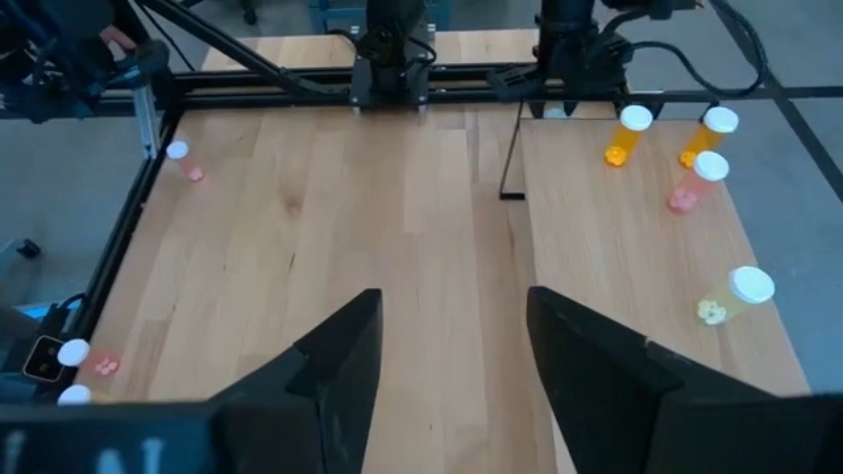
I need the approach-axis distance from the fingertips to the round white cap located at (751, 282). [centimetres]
approximately 16.6 cm
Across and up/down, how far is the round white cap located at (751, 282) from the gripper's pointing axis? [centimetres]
22.3 cm right / 8.0 cm down
